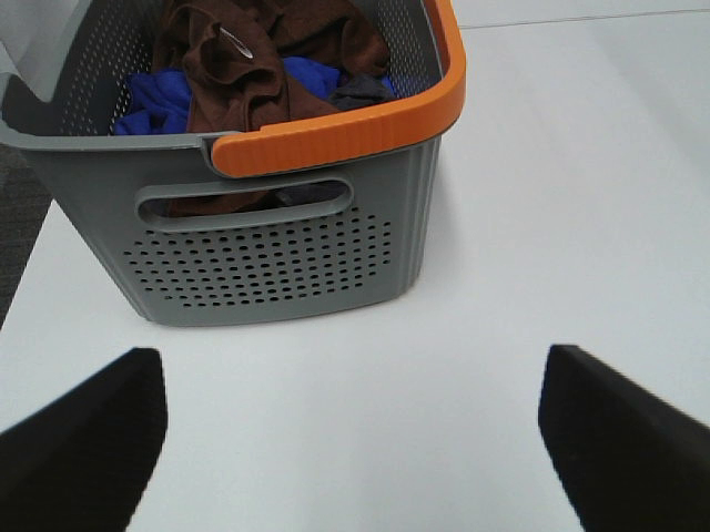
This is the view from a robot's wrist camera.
Operator: What's the planar correction from the current tool axis to the dark brown towel at (250, 67) in mm? Return JSON. Positive means left and up.
Robot: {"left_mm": 78, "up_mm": 47}
Operator: How far in front of the end effector tip, along its axis, is the dark brown towel at (250, 67) in mm? Return JSON.
Robot: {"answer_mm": 364}
